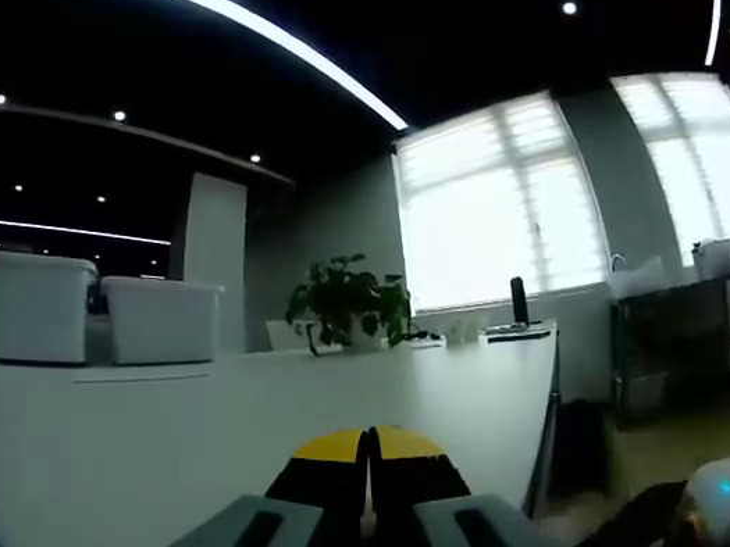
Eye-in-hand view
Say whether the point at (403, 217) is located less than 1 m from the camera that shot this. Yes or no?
No.
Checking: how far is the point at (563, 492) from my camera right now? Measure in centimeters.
Roughly 69.5 cm.
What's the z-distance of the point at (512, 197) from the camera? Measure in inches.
Roughly 80.5 in.
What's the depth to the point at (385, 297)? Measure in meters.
Roughly 0.913 m.
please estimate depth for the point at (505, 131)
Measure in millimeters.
Roughly 2094 mm.
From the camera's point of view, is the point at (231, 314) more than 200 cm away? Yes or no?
Yes.
